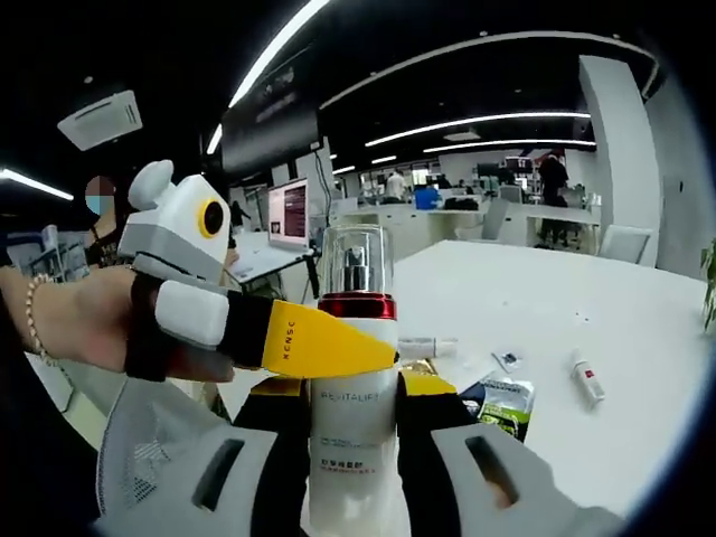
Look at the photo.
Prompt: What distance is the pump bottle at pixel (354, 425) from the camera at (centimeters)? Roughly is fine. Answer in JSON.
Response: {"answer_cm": 8}

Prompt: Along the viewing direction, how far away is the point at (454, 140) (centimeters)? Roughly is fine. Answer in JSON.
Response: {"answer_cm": 495}

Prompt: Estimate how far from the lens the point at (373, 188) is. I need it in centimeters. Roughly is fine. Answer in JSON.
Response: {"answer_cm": 545}

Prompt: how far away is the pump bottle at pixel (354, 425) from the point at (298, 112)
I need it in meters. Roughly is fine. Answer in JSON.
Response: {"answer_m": 0.71}

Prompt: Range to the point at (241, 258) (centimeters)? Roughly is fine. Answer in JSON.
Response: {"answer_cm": 85}

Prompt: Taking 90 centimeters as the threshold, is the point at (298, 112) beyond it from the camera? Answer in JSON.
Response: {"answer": false}

